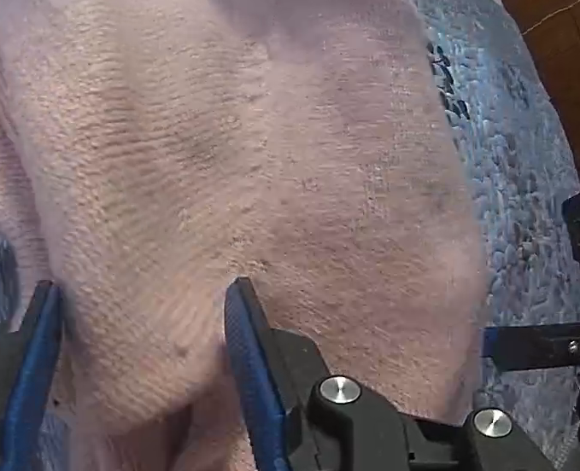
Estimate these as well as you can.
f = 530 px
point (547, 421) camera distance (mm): 445
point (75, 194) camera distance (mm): 120
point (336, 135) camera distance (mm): 196
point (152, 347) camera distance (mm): 124
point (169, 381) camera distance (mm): 123
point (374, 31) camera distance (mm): 216
